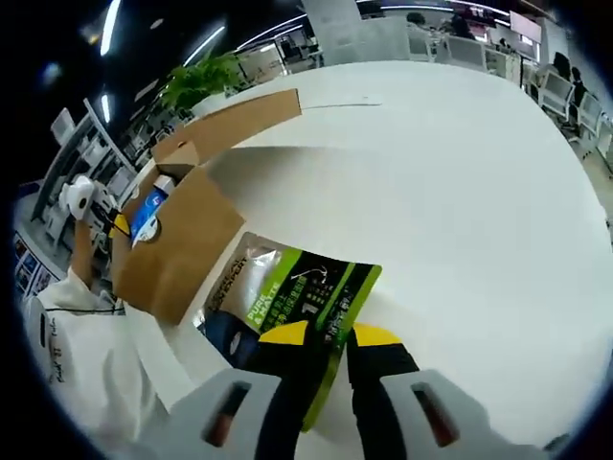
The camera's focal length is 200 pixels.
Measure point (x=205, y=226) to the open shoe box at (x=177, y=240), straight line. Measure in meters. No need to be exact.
approx. 0.03 m

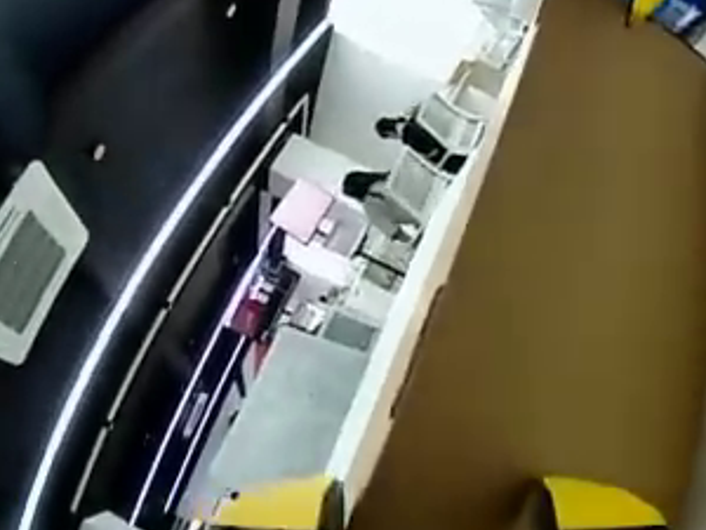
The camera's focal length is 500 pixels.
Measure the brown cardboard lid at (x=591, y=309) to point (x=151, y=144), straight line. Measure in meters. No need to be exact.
approx. 3.80 m

